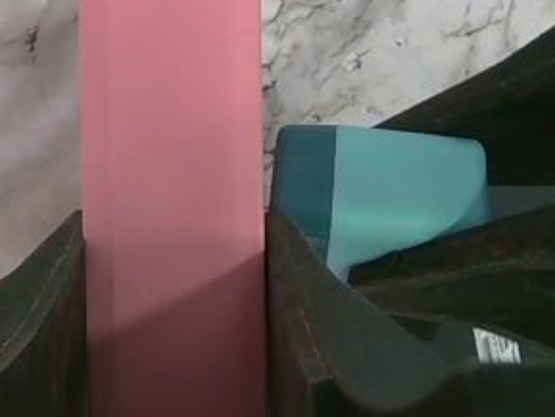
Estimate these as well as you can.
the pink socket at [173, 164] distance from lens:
120 millimetres.
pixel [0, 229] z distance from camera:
219 millimetres.
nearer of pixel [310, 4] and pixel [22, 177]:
Pixel [22, 177].
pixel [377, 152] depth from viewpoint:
161 millimetres.
